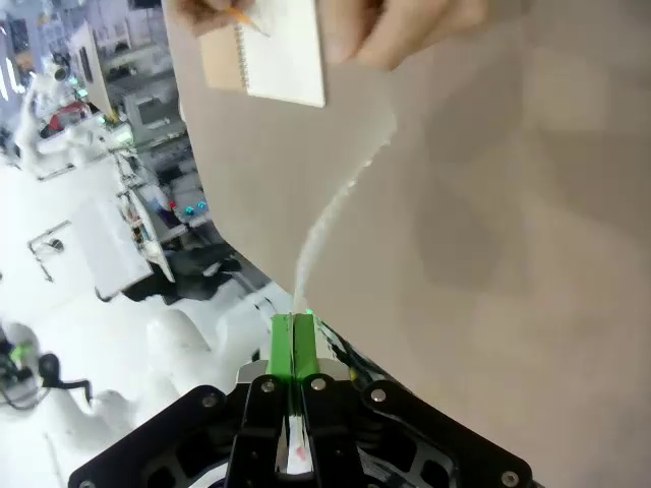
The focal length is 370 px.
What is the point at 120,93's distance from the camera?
174.3 centimetres

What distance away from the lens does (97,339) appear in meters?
2.782

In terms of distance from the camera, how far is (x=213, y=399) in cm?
10.2

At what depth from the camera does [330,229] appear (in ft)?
1.455

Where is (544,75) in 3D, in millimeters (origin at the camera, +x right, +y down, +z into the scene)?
(128, -104, 173)

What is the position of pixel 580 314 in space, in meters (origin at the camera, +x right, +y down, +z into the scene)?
(0.188, 0.046, 0.226)

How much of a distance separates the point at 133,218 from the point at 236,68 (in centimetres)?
205.4

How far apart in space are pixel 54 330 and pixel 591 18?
12.162ft

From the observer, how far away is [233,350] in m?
0.731

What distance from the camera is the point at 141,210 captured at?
210.6 centimetres

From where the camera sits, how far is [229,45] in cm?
41.6

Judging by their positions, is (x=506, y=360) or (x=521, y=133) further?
(x=506, y=360)

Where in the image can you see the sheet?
(318, 234)

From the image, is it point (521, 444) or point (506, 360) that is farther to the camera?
point (521, 444)

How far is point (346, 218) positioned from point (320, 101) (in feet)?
0.430

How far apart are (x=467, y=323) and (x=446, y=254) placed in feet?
0.242

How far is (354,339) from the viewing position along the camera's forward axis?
532 mm

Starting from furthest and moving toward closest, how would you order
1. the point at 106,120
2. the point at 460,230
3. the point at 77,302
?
the point at 77,302, the point at 106,120, the point at 460,230
